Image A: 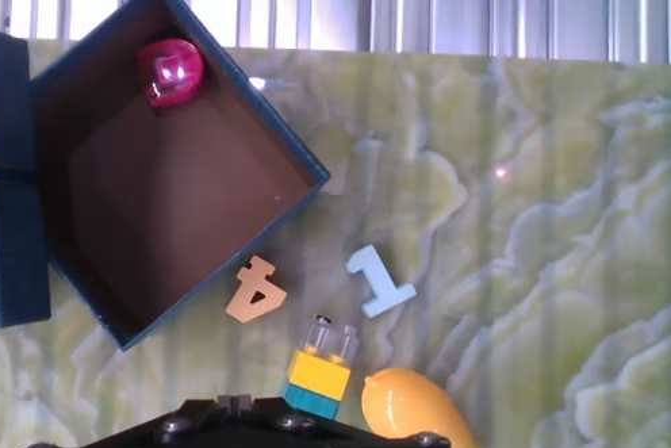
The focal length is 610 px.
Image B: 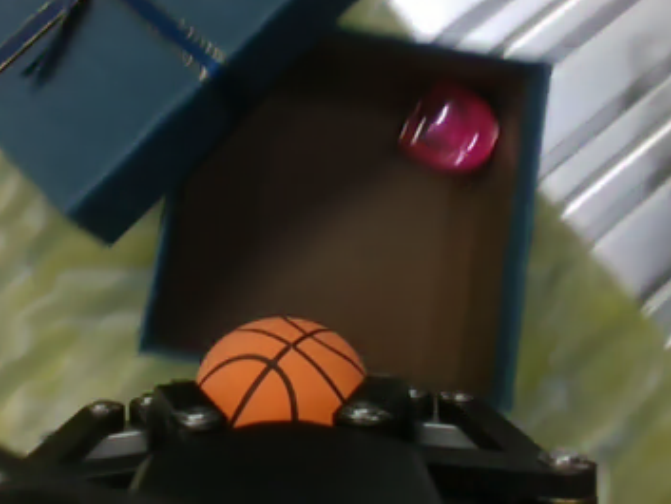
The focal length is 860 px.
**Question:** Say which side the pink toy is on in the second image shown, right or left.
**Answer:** right

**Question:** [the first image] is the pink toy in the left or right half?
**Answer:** left

